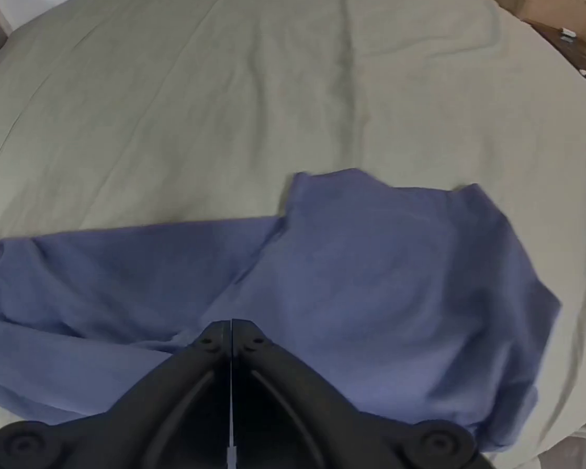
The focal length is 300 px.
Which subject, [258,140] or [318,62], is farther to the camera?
[318,62]

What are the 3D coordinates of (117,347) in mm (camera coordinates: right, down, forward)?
(-109, 77, 162)

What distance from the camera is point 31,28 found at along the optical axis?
0.514m

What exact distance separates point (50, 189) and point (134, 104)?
0.446 ft

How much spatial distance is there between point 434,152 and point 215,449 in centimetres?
25.8

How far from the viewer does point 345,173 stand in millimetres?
223

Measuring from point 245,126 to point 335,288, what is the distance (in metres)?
0.163

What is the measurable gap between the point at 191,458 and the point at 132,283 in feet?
0.511

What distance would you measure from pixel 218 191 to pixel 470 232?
19.9cm

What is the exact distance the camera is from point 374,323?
0.589ft

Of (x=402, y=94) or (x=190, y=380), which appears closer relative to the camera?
(x=190, y=380)

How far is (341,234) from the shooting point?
0.660 ft

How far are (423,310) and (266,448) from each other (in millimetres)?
143

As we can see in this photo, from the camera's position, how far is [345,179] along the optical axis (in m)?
0.221

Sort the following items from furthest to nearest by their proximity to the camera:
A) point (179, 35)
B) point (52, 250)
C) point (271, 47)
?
1. point (179, 35)
2. point (271, 47)
3. point (52, 250)

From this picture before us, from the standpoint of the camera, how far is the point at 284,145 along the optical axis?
24.3cm

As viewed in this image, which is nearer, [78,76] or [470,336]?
[470,336]

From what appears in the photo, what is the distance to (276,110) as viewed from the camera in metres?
0.260

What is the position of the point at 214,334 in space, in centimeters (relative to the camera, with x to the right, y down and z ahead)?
(-2.5, 3.5, 9.6)

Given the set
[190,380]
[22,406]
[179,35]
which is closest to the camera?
[190,380]

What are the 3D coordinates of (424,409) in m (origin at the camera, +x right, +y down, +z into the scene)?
(0.087, 0.109, 0.159)

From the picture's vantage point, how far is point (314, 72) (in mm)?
283

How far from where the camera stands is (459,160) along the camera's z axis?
0.775 ft
